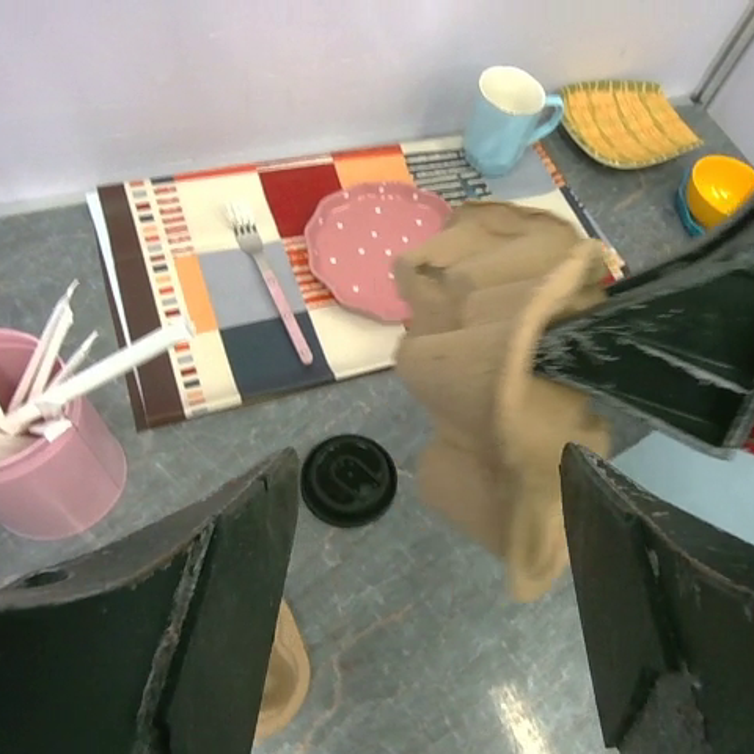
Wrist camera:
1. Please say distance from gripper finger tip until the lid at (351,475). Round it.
Around 42 centimeters, I'd say.
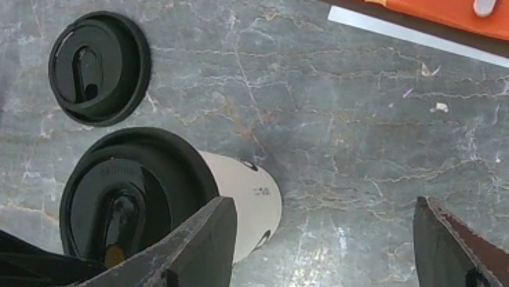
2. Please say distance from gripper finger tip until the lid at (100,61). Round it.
Around 31 centimeters, I'd say.
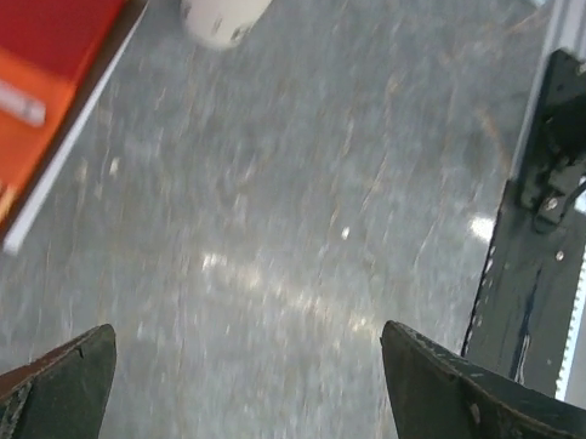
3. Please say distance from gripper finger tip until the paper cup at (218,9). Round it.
Around 30 centimeters, I'd say.
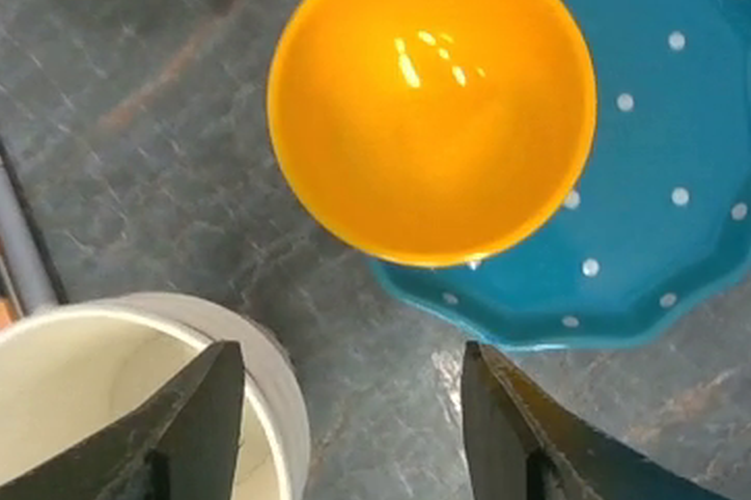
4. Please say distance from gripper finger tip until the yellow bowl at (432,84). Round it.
Around 18 centimeters, I'd say.
